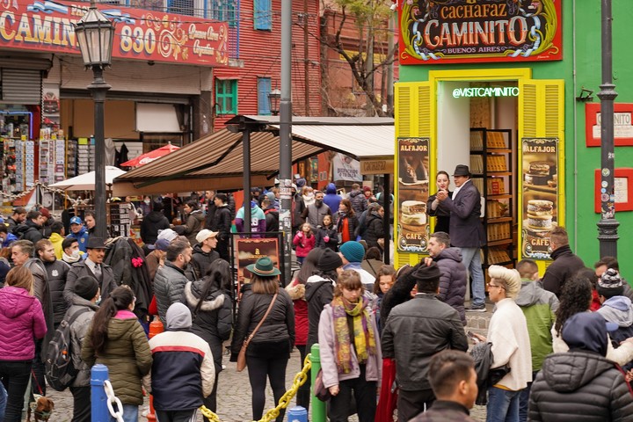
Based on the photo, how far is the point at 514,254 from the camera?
53.8 feet

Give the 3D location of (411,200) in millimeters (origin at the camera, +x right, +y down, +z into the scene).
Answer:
(1332, -153, 15250)

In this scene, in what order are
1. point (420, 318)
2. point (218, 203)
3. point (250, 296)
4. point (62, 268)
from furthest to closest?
point (218, 203), point (62, 268), point (250, 296), point (420, 318)

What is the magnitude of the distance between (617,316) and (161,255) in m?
6.86

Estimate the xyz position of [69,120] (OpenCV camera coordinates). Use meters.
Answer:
(-7.03, -2.59, 31.03)

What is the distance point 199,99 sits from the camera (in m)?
34.6

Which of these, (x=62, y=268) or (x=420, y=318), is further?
(x=62, y=268)

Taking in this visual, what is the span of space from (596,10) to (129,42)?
17.8m

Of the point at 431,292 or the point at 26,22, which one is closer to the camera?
the point at 431,292

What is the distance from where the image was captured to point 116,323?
8688mm

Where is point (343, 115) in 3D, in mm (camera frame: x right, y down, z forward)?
(1026, -3650, 41781)

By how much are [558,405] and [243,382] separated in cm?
694

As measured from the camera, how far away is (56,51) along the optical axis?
2762cm

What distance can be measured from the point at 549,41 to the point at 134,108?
20239 mm

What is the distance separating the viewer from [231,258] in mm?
15312

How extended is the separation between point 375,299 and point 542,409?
375cm

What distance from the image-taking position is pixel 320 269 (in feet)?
34.0

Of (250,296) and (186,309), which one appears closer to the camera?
(186,309)

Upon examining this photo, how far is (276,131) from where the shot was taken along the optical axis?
16531 millimetres

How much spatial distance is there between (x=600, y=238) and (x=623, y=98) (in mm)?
2904

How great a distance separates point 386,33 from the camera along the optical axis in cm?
4234

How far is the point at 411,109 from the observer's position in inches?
602

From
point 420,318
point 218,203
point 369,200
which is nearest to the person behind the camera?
point 420,318
